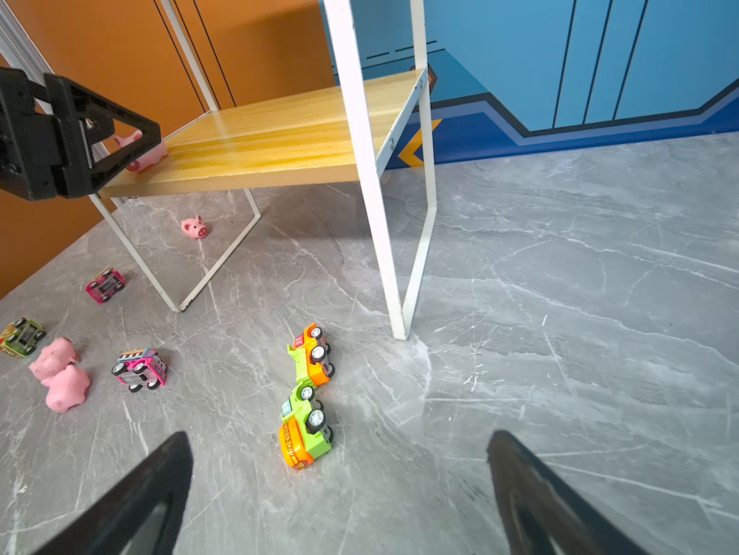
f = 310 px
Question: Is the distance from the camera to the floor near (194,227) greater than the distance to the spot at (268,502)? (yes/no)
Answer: yes

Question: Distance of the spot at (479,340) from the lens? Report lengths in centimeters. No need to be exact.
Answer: 28

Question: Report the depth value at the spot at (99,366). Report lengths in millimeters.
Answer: 336

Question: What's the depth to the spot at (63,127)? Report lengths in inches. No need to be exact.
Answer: 7

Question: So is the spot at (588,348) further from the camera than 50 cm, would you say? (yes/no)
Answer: no

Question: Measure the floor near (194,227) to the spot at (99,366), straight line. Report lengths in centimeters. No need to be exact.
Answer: 23

